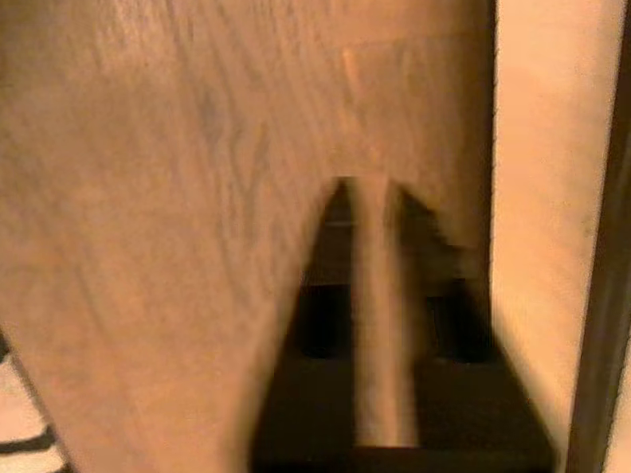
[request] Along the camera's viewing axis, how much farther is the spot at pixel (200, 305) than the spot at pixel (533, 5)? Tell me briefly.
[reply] Roughly 0.228 m farther from the camera.
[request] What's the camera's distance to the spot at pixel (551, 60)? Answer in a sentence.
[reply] That's 0.297 m.
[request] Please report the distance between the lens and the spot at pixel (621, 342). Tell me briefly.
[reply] Maybe 0.276 m.
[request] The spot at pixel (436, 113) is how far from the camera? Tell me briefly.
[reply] 0.492 m, roughly.
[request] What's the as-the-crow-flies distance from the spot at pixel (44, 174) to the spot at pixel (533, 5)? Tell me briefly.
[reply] Just about 0.401 m.
